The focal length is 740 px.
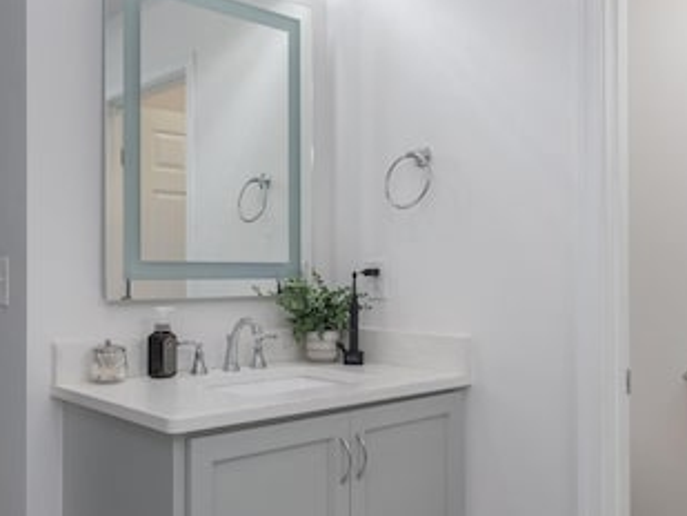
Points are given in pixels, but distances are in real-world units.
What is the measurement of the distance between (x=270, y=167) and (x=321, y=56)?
463 mm

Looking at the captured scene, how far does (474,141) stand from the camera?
214 centimetres

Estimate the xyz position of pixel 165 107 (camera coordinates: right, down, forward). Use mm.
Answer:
(-524, -439, 2145)

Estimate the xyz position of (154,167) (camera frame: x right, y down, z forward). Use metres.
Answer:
(-0.55, -0.26, 2.11)

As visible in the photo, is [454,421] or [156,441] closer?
[156,441]

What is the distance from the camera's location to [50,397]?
6.09ft

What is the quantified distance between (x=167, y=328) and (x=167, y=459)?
0.63 metres

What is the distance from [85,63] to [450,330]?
1.28m

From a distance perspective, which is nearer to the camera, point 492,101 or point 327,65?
point 492,101

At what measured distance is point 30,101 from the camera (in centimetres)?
186

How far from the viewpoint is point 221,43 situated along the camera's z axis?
229 centimetres

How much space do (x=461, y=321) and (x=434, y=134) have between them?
563 millimetres

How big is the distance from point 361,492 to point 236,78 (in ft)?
4.33

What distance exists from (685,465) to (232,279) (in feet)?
5.56

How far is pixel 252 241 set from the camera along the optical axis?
2.37m

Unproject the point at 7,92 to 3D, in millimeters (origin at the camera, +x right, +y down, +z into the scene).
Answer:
(-906, -446, 1944)

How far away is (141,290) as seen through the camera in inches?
80.8

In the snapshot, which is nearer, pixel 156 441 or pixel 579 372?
pixel 156 441

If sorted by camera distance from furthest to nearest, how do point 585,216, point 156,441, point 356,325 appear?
point 356,325, point 585,216, point 156,441

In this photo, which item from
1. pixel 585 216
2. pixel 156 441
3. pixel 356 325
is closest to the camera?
pixel 156 441

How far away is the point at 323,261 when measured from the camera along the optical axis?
101 inches

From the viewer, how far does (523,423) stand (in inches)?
79.0

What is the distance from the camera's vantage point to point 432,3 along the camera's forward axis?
2267 millimetres
